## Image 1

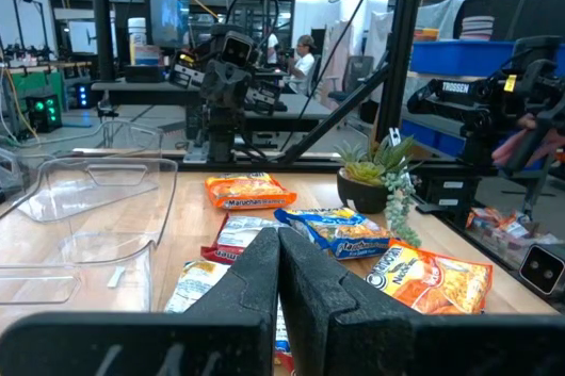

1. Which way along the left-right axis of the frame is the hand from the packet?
Left.
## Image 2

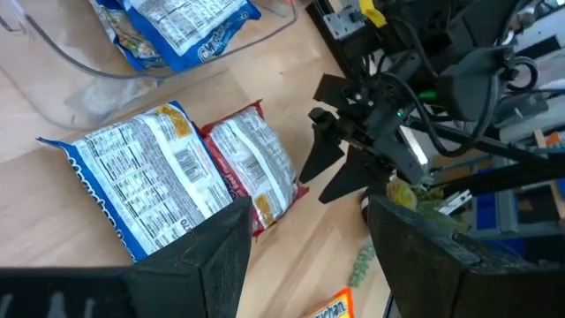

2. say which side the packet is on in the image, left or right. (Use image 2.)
Left.
